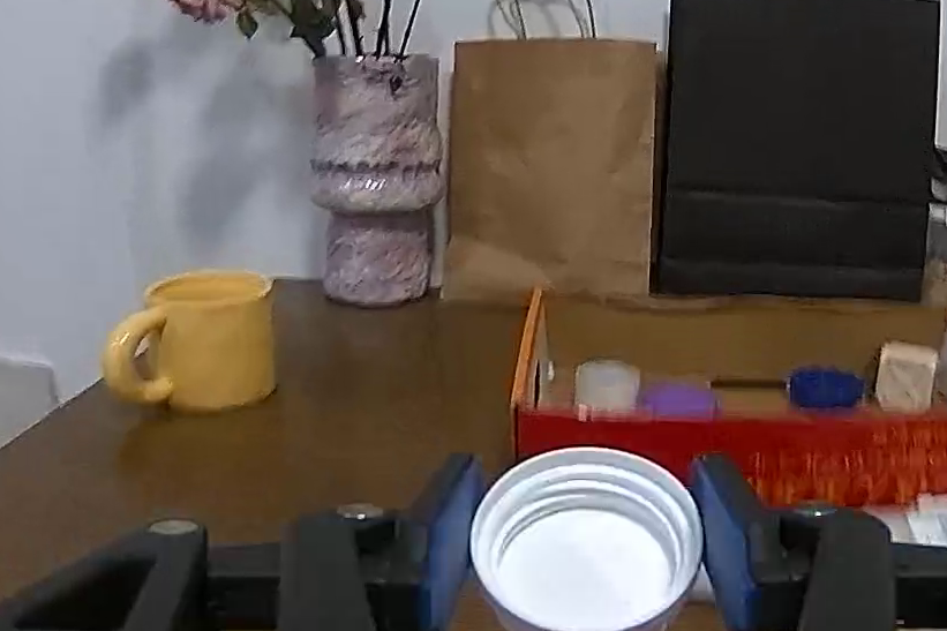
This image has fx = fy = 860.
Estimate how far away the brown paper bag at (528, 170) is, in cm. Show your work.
Actual span ≈ 20.6 cm
Opposite edges: (450, 167), (653, 175)
Span in the image = √((653 − 450)² + (175 − 167)²) = 203 px
Depth = focal length × actual span / span in the image = 860 × 20.6 / 203 = 87.3 cm
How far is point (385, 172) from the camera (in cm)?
78.9
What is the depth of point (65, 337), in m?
0.977
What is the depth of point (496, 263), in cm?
85.1
